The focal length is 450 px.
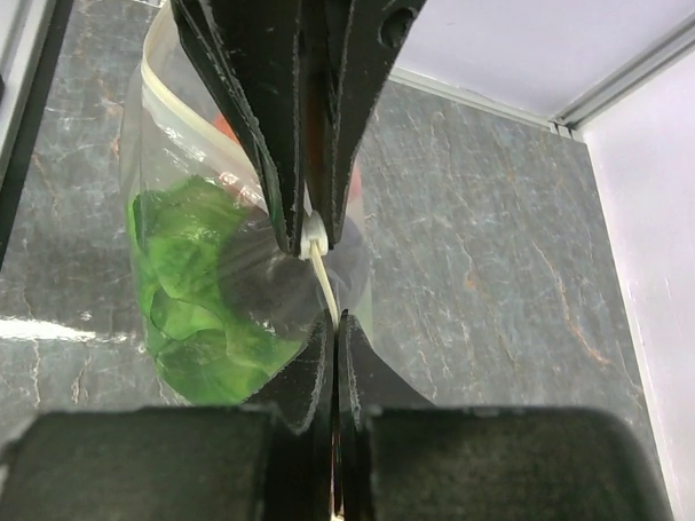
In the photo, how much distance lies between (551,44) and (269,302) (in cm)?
62.6

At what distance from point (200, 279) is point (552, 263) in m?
0.51

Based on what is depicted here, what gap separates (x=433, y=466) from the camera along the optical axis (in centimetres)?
3.1

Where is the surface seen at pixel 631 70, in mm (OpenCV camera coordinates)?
(411, -275, 646)

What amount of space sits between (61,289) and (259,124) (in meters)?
0.31

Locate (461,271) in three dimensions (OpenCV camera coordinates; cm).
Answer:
(13.0, 1.3, 51.1)

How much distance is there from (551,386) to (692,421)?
0.617 ft

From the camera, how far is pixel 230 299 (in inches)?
7.09

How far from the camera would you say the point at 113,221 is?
1.221ft

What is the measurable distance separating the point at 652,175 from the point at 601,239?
10.8 cm

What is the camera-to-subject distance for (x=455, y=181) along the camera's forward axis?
1.819 ft

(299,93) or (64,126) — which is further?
(64,126)

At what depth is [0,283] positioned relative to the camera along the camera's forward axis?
1.066 feet

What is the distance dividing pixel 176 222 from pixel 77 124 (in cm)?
28.1

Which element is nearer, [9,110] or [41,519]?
[41,519]

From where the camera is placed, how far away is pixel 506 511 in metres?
0.03

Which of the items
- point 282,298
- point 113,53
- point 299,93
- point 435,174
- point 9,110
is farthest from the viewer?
point 435,174

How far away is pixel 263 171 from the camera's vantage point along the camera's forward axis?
5.24 inches

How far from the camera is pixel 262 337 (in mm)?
179

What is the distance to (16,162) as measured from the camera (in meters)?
0.36

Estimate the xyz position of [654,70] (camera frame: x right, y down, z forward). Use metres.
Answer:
(0.433, -0.268, 0.630)

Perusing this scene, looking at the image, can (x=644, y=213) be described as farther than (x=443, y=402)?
Yes

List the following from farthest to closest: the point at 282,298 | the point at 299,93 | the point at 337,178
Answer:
the point at 282,298 > the point at 337,178 > the point at 299,93
